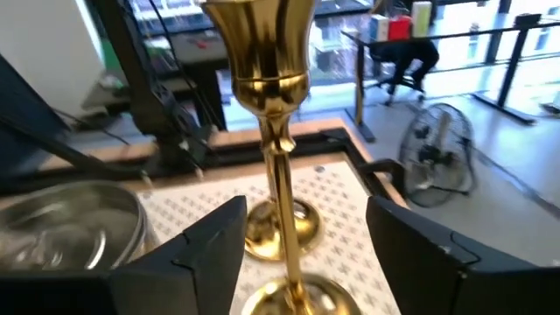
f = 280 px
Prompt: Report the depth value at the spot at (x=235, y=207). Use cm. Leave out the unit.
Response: 9.2

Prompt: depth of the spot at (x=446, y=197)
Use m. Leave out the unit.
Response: 1.671

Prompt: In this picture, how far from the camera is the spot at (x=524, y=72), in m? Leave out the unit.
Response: 3.373

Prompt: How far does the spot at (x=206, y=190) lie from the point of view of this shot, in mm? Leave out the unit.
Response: 276

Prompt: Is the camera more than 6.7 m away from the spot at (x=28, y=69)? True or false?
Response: false

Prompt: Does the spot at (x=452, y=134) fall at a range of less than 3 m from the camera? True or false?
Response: true

